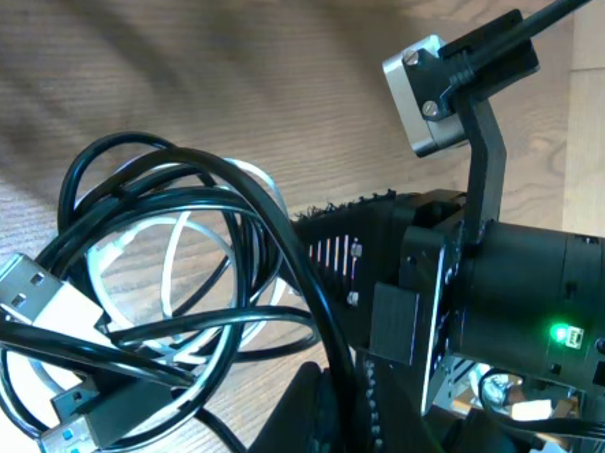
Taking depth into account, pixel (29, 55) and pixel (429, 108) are 205 mm apart.
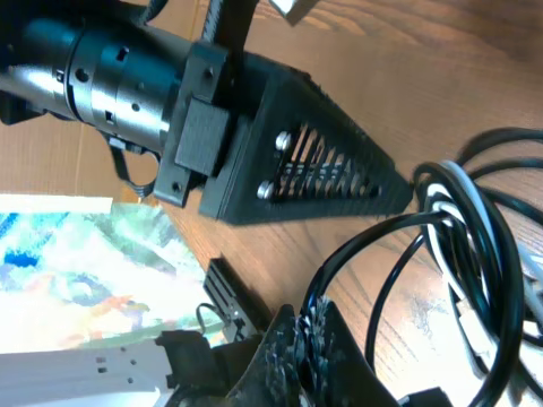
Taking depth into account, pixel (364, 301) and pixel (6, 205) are 754 mm apart.
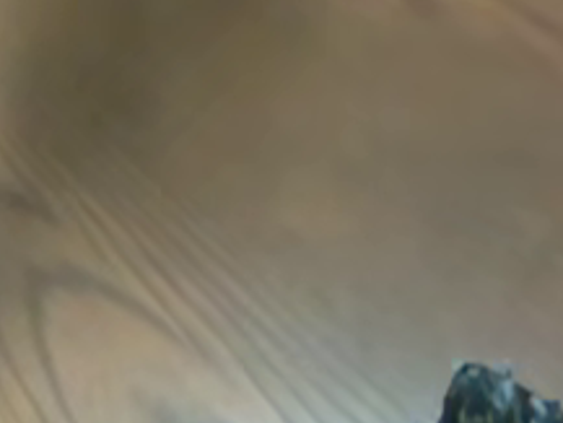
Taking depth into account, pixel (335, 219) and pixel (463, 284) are 59 mm apart.
